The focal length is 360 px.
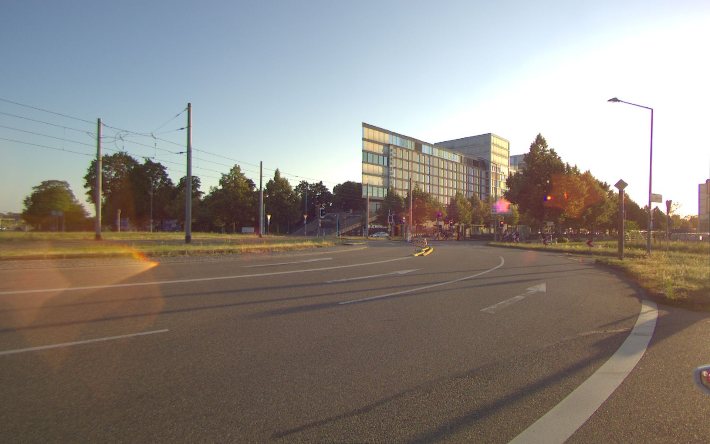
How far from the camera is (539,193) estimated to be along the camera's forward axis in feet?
162

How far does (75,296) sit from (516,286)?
10.0 metres

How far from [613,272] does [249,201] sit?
217 ft

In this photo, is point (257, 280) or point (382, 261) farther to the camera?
point (382, 261)

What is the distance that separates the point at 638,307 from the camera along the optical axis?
24.4 ft

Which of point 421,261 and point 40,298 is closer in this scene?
point 40,298

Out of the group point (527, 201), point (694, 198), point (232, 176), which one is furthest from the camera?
point (232, 176)

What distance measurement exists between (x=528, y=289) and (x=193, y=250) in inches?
495

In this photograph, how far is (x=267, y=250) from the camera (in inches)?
682

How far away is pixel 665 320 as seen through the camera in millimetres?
6420

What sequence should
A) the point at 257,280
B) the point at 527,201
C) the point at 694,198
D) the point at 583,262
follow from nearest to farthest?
the point at 257,280 < the point at 694,198 < the point at 583,262 < the point at 527,201

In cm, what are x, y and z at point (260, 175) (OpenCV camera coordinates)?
(-1145, -553, 4274)

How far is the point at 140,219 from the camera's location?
261 ft

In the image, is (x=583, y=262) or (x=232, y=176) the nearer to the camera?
(x=583, y=262)

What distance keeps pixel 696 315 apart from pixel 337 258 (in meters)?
11.1

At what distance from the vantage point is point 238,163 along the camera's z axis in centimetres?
7183

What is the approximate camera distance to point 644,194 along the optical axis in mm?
24122

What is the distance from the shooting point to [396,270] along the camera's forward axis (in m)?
12.1

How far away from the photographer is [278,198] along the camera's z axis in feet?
228

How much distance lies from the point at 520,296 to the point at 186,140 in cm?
2221

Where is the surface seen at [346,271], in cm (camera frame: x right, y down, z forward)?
(-36, 143, 1149)

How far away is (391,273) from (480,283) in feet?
8.86

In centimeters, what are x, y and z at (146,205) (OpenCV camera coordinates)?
(-4572, -390, 7899)
